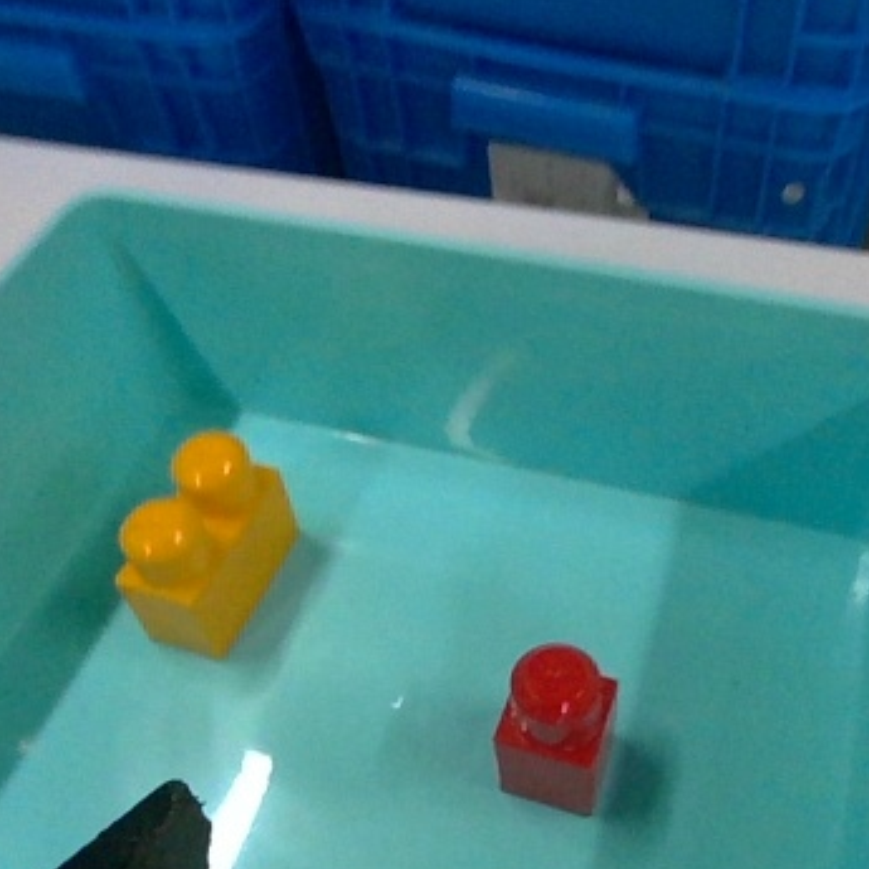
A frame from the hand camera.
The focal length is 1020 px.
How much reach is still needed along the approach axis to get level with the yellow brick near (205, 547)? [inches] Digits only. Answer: 8.3
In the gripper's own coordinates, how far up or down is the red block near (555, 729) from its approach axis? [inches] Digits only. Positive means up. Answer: -4.5
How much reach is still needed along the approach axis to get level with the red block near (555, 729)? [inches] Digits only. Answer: 5.8
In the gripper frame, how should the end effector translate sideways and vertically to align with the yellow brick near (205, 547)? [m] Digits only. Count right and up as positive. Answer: (-0.116, -0.091)
